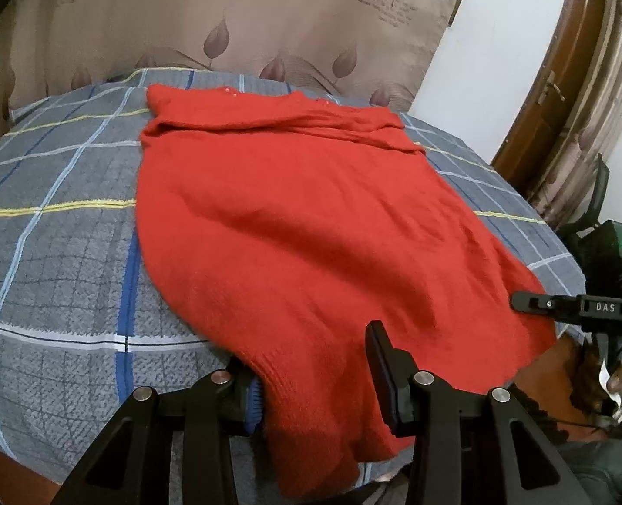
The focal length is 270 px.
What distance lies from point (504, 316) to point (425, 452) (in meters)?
0.189

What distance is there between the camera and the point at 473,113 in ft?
2.205

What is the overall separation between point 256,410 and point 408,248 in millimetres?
145

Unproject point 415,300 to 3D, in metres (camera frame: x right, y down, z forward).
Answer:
(0.059, 0.027, 0.144)

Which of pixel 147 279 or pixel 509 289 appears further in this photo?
pixel 509 289

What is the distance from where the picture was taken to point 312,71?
50.1 cm

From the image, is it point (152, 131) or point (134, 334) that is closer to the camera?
point (134, 334)

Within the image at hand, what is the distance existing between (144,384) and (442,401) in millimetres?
115

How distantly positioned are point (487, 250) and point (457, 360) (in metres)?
0.131

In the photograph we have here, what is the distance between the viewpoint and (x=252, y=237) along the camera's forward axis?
6.21 inches

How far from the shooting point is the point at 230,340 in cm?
9.8

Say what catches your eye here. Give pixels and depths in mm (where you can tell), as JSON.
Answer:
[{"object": "grey checked bedspread", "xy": [58, 231]}, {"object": "wooden door", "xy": [567, 63]}, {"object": "beige leaf-patterned curtain", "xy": [276, 18]}, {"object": "red knitted sweater", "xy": [302, 222], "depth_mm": 161}]

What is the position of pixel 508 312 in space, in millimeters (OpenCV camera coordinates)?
(173, 53, 186)

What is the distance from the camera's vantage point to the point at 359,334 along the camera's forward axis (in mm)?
128

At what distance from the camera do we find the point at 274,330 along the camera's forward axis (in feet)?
0.343

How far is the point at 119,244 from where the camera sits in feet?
0.447

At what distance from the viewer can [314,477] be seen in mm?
77

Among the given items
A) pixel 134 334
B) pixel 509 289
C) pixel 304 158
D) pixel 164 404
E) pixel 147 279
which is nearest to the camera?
pixel 164 404
